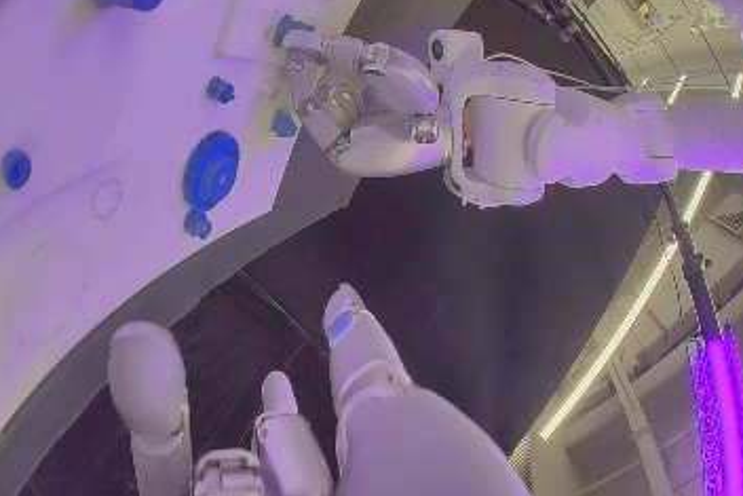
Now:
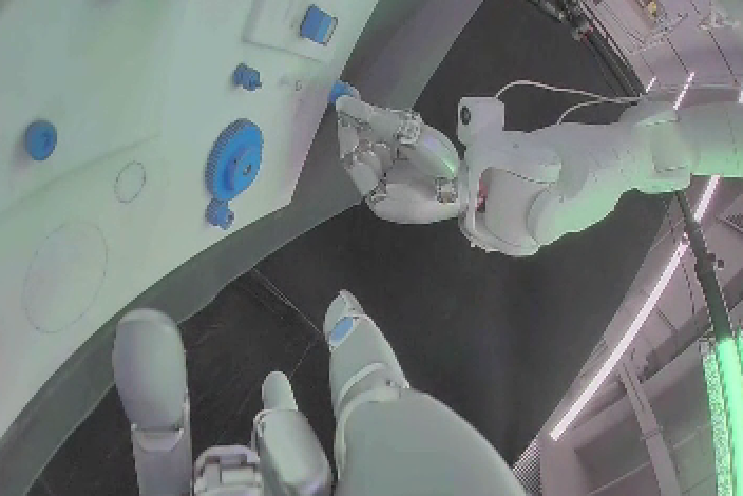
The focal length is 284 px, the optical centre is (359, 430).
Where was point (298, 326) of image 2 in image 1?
[285, 328]
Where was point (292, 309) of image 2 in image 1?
[279, 311]
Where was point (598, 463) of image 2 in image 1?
[588, 461]
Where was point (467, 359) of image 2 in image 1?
[455, 361]
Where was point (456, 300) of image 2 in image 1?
[444, 302]
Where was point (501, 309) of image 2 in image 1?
[488, 310]
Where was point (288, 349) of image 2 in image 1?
[274, 352]
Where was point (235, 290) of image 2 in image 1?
[222, 294]
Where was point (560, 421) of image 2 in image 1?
[550, 420]
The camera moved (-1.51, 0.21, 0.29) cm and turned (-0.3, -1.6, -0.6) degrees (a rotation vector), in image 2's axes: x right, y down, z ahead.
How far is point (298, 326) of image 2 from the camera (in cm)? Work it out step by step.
Match in image 1: (285, 328)
Lens distortion: too large to triangulate
Estimated depth ~ 89.2 cm
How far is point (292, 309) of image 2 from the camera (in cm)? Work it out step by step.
Match in image 1: (279, 311)
Lens distortion: too large to triangulate
Estimated depth ~ 88.2 cm
